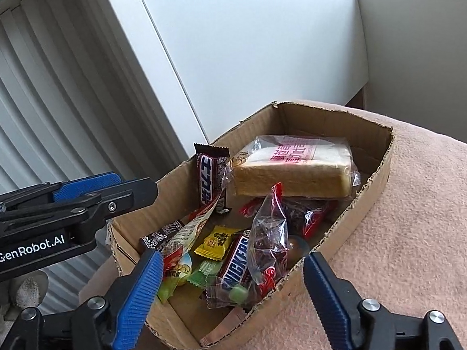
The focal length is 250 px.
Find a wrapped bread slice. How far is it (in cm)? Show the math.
Location: (290, 173)
Edges: (228, 171), (355, 164)
Span in pixels = sqrt((355 - 228)**2 + (171 - 164)**2) = 127 px
Actual span ~ 11.3 cm
Depth = focal length * actual span / span in pixels = 250 * 11.3 / 127 = 22.2 cm
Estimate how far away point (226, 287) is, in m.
0.178
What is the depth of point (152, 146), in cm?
40.1
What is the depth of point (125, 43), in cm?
20.7
